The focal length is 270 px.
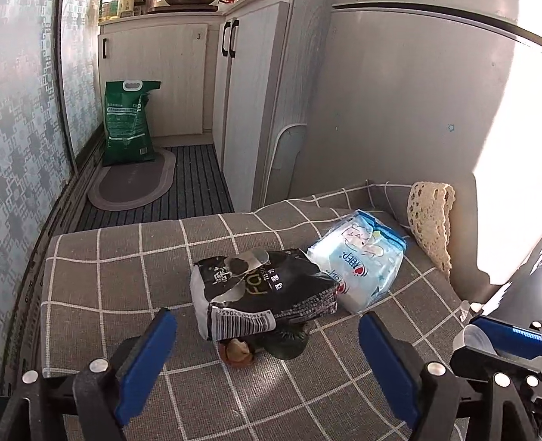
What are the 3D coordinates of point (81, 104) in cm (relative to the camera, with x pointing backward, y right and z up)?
(-88.6, -85.0, 55.0)

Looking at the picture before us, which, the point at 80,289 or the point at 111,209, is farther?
the point at 111,209

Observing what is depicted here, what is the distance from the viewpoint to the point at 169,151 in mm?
1279

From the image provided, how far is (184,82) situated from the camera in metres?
1.126

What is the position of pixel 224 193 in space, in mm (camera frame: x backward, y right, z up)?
(-1043, -183, 109)

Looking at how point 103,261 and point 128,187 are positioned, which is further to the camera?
point 128,187

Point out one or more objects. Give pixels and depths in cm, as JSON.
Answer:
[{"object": "cream crocheted cloth", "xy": [434, 214], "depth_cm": 19.2}, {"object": "small brown nut-like scrap", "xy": [239, 353], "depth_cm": 12.8}, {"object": "grey checked cushion", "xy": [139, 283], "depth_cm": 15.2}, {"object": "crumpled black snack wrapper", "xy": [264, 294], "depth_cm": 13.2}, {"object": "white fridge", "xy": [419, 107], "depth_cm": 21.5}, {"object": "green sack", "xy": [128, 122], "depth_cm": 105.5}]

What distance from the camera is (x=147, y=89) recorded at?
1.066 m

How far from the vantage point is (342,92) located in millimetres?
344

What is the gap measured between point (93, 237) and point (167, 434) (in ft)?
0.461

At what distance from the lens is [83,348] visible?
99 mm

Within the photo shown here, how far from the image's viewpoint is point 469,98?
0.158 metres

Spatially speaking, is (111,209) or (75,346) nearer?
(75,346)

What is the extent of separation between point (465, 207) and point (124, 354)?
251 millimetres

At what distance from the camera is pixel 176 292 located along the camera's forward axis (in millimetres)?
157

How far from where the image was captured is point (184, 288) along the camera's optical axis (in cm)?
15.9

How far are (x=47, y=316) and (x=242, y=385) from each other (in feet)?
0.375
